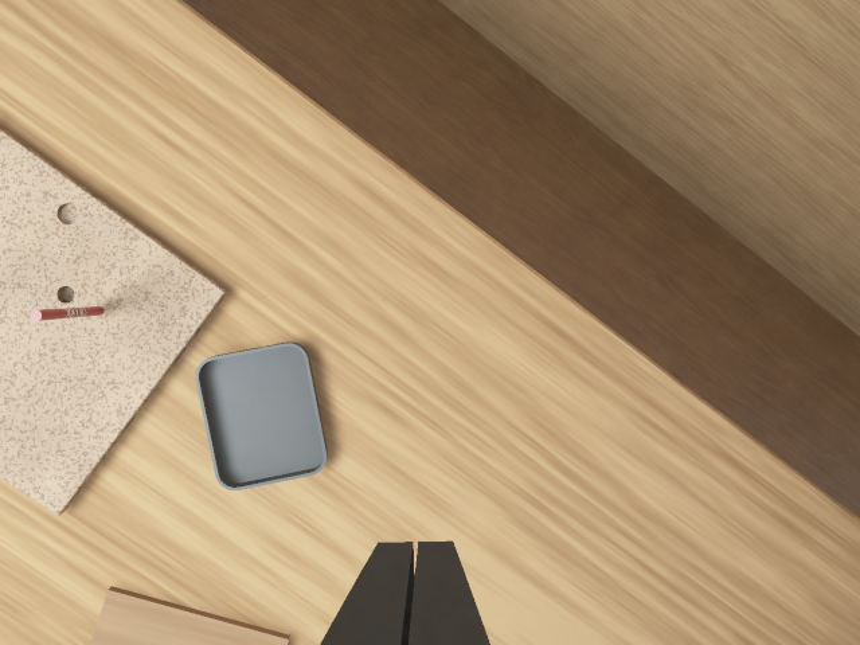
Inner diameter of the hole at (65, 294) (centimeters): 0.8 centimetres
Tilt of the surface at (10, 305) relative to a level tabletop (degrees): 0°
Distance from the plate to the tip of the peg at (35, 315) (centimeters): 6.4 centimetres
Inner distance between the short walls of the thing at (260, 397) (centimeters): 6.5 centimetres
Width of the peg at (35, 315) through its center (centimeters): 0.5 centimetres
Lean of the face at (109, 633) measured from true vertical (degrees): 90°
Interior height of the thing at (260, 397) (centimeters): 0.8 centimetres
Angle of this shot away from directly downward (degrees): 5°
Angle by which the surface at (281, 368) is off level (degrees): 0°
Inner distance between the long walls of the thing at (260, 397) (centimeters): 5.3 centimetres
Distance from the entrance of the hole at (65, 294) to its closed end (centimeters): 0.7 centimetres
